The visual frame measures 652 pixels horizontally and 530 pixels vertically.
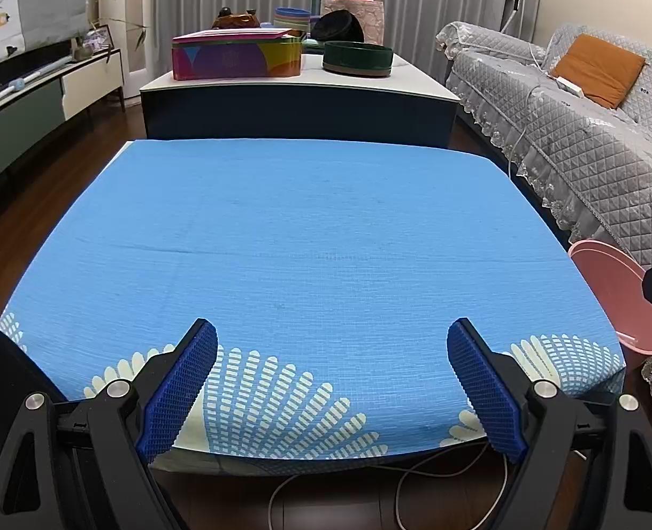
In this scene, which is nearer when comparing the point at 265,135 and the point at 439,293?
the point at 439,293

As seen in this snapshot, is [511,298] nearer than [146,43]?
Yes

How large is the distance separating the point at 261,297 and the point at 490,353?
22.9 centimetres

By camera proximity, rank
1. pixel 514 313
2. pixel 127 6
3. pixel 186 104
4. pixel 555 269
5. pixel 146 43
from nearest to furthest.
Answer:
pixel 514 313
pixel 555 269
pixel 186 104
pixel 127 6
pixel 146 43

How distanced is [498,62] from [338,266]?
158.1cm

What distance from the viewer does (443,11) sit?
1687 mm

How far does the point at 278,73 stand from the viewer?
498 millimetres

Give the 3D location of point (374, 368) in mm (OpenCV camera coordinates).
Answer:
(37, 80, 245)

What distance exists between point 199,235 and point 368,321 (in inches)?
8.02

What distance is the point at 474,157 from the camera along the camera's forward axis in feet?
1.809

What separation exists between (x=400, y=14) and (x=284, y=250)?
2.255 meters

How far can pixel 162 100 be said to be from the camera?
1.589ft

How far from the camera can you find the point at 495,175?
1.651 ft

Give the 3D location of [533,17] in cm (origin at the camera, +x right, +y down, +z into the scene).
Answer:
(157.0, -181.4, 156.7)

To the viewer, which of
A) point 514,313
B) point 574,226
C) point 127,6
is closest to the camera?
point 514,313

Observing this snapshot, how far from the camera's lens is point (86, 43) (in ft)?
3.538

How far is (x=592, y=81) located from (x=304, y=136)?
1.520 m

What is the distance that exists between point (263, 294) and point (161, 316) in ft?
0.314

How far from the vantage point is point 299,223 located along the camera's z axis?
371 mm

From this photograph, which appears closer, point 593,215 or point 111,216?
point 111,216

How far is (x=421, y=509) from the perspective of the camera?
38.8 centimetres

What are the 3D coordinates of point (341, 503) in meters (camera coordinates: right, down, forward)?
(0.020, 0.362, 0.401)

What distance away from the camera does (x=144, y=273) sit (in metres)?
0.296
